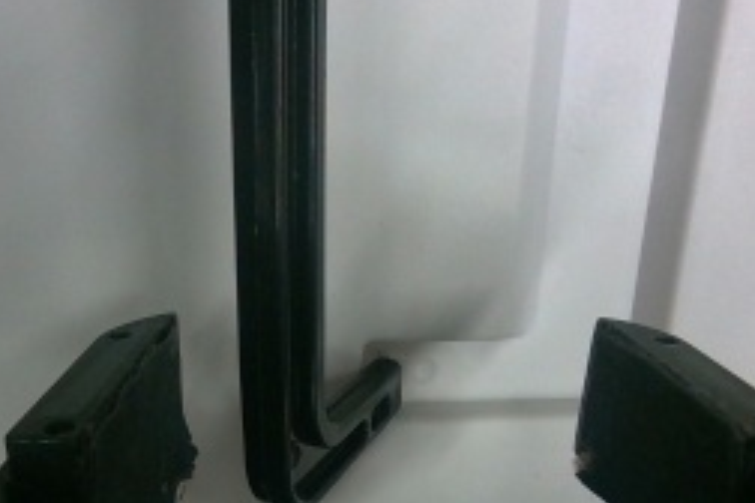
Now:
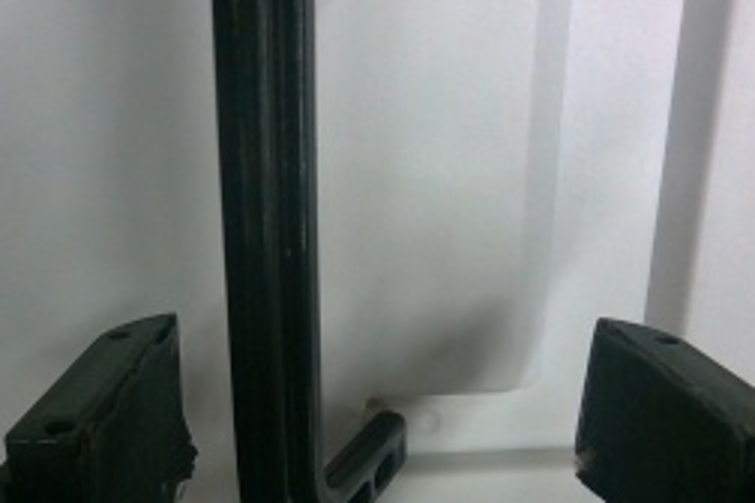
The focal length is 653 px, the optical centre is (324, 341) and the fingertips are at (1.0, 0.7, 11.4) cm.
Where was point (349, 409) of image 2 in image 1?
[348, 354]
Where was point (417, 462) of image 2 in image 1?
[412, 409]
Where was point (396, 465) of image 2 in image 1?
[392, 409]
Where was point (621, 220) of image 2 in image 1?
[615, 199]
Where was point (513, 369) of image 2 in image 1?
[507, 321]
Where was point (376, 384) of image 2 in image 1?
[374, 334]
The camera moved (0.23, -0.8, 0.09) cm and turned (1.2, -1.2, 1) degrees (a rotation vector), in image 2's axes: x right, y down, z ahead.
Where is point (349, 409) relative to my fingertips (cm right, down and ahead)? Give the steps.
Match in image 1: (348, 354)
Lens distortion: small
With the camera's turn undone = (348, 354) rotated by (-1.2, 1.2, -1) degrees = (362, 367)
Shift in y = 367 − 409 = -42 px
Pixels from centre = 367 − 341 = 26 px
Depth = (focal length × move down − pixels from centre × move ahead) ÷ shift = (653 × (-0.8) − 26 × 0.09) ÷ (-42) = (-522.4 − 2.34) ÷ (-42) = -524.74 ÷ (-42) = 12.5 cm
Right of the camera = (x − centre x) × depth ÷ focal length = (349 − 324) × 12.5 ÷ 653 = 0.5 cm
Down from the camera = (y − centre y) × depth ÷ focal length = (409 − 341) × 12.5 ÷ 653 = 1.3 cm
From the fingertips = (right, down, depth) − fingertips = (0.5, 1.3, 12.5) − (1.0, 0.7, 11.4) = (-0.5, 0.6, 1.1) cm
Between the fingers? maybe
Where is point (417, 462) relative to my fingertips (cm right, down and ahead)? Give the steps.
Match in image 1: (412, 409)
Lens distortion: small
With the camera's turn undone = (412, 409) rotated by (-1.2, 1.2, -1) degrees = (427, 421)
Shift in y = 421 − 462 = -41 px
Pixels from centre = 421 − 341 = 80 px
Depth = (focal length × move down − pixels from centre × move ahead) ÷ shift = (653 × (-0.8) − 80 × 0.09) ÷ (-41) = (-522.4 − 7.2) ÷ (-41) = -529.6 ÷ (-41) = 12.9 cm
Right of the camera = (x − centre x) × depth ÷ focal length = (417 − 324) × 12.9 ÷ 653 = 1.8 cm
Down from the camera = (y − centre y) × depth ÷ focal length = (462 − 341) × 12.9 ÷ 653 = 2.4 cm
From the fingertips = (right, down, depth) − fingertips = (1.8, 2.4, 12.9) − (1.0, 0.7, 11.4) = (0.8, 1.7, 1.5) cm
Between the fingers? no
